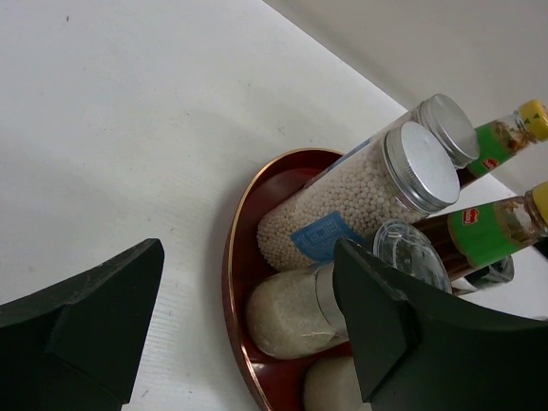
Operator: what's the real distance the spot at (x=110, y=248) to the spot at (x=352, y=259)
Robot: about 0.179 metres
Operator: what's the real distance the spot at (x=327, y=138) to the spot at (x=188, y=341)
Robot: about 0.291 metres
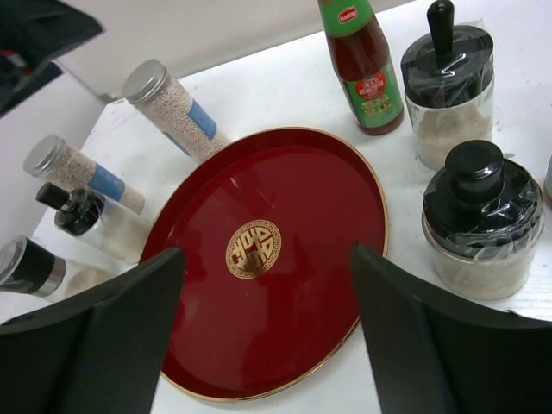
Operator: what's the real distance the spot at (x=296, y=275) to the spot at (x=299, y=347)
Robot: about 0.067 metres
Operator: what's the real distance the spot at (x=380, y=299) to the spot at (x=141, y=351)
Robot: about 0.076 metres
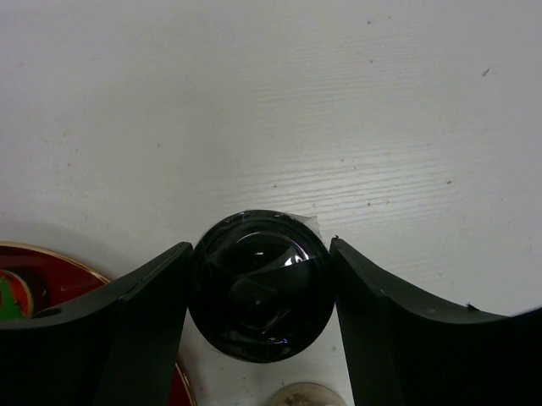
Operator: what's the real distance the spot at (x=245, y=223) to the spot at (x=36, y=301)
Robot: about 0.189 metres
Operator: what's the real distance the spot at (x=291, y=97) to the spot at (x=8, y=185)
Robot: about 0.227 metres
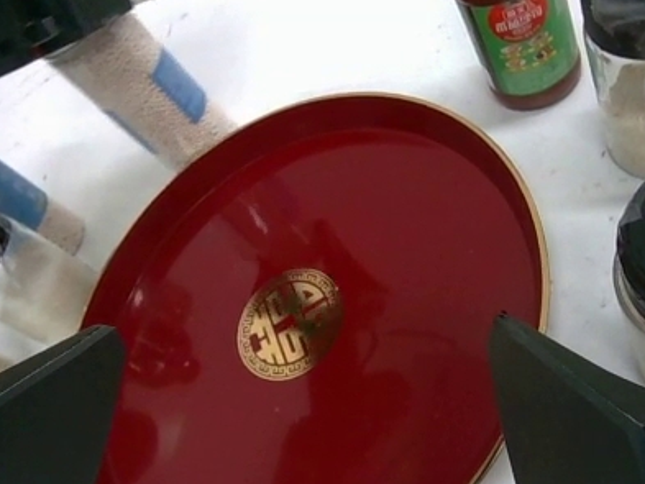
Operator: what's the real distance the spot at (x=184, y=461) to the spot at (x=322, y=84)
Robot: about 0.277 metres
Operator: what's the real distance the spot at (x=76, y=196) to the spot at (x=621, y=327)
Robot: about 0.448 metres
